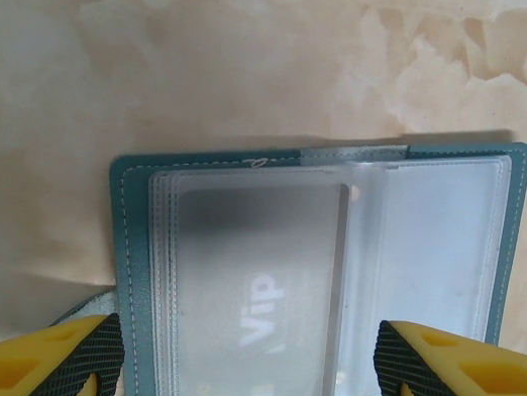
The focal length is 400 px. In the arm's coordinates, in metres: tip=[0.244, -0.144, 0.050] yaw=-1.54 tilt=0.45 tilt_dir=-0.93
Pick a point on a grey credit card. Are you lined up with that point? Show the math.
Grey credit card: at (258, 253)
Where the gripper would land: (214, 287)
Gap right in the picture ≈ 0.014 m
Gap up in the picture ≈ 0.010 m
Picture right, in the arm's axes = (cos(yaw), sin(yaw)) = (cos(-1.54), sin(-1.54)) = (0.031, -1.000)
Picture up, in the arm's axes = (-sin(yaw), cos(yaw)) = (1.000, 0.031)
Move = gap right × picture right + gap up × picture up = 0.014 × (0.031, -1.000) + 0.010 × (1.000, 0.031) = (0.010, -0.014) m
Target = tip + move = (0.244, -0.144) + (0.010, -0.014) = (0.254, -0.158) m
Distance to move = √(0.010² + (-0.014)²) = 0.017 m
Lined up (within 0.02 m)? 0.017 < 0.02, so yes
